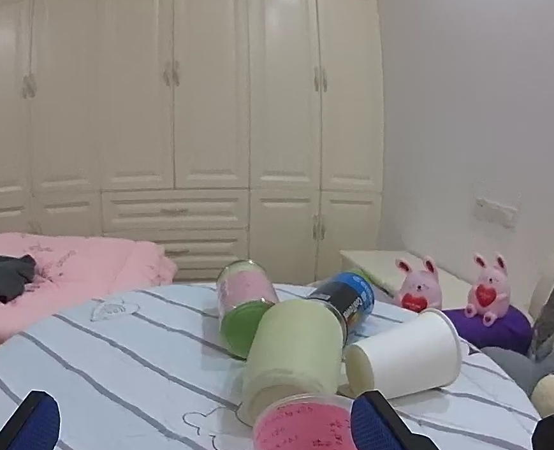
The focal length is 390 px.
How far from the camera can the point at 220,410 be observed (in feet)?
0.918

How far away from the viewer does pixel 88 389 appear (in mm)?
283

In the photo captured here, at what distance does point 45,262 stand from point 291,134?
4.628ft

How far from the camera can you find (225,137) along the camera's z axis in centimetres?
202.1

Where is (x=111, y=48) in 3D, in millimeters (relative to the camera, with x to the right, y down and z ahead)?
(-813, -971, 1806)

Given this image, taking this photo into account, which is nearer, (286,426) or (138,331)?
(286,426)

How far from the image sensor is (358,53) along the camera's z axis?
210.2cm

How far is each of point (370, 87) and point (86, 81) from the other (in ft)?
5.087

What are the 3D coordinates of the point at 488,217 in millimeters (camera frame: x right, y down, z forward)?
(830, -60, 1385)

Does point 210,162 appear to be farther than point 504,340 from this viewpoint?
Yes

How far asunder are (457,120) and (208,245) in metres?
1.403

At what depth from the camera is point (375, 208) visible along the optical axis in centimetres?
226.8

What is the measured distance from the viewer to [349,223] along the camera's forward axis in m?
2.247

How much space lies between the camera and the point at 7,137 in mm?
1746

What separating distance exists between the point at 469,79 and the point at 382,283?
0.933m

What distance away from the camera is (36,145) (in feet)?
5.891

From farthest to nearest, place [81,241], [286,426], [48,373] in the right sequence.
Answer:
[81,241] > [48,373] > [286,426]

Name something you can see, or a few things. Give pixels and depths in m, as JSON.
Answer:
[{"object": "green-and-pink jar", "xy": [243, 307], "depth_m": 0.356}, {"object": "white paper cup", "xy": [406, 355], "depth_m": 0.292}, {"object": "dark blue can", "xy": [349, 301], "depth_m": 0.392}, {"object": "pale green cup", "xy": [298, 358], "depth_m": 0.255}]
